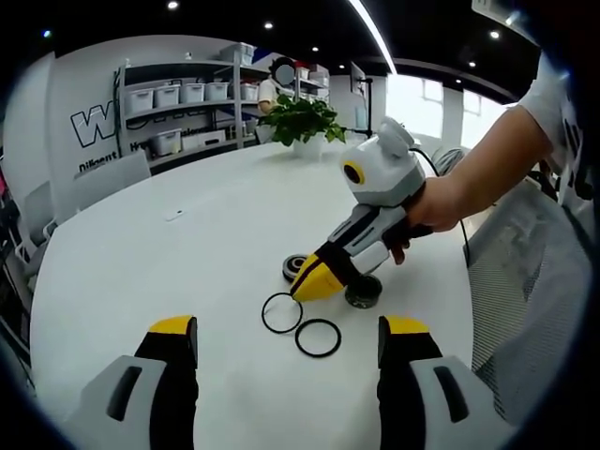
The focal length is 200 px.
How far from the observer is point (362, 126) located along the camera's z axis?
6.160ft

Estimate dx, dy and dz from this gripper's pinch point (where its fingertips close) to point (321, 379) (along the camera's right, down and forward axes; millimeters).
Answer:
(18, 74, 21)

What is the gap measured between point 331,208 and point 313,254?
0.723 feet

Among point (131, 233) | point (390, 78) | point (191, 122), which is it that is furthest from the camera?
point (390, 78)

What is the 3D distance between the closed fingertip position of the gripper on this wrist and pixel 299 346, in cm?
7.2

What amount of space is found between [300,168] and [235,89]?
7.049 feet

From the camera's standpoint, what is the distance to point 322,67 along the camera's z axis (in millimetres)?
3825

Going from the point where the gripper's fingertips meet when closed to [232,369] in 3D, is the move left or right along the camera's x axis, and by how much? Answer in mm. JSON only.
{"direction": "left", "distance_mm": 62}

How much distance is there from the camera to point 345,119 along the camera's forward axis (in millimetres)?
4938

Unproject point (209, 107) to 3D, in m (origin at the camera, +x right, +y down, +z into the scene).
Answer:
(-1.164, -1.629, 2.120)

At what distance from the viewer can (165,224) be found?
366 mm

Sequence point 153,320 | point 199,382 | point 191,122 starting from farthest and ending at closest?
point 191,122 → point 153,320 → point 199,382

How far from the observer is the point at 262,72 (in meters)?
2.35

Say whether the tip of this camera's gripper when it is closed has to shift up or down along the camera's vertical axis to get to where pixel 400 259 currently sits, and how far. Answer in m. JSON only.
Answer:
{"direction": "up", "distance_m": 0.024}

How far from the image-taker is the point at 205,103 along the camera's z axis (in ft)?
5.75

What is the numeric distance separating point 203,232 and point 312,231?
199 millimetres

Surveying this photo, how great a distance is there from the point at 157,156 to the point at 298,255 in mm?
2424

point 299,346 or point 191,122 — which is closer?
point 299,346

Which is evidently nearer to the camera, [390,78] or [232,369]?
[232,369]

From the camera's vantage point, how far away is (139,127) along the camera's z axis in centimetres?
161.5

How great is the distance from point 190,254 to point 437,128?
599.8cm

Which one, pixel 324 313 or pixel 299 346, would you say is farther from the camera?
pixel 324 313

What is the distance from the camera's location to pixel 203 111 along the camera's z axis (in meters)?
2.33

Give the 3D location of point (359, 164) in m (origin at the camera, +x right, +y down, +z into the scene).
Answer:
(0.059, -0.059, 0.171)

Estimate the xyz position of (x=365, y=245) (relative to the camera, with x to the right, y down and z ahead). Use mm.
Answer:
(60, 14, 165)

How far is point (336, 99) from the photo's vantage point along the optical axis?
189.57 inches

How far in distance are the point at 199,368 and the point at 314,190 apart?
46.0cm
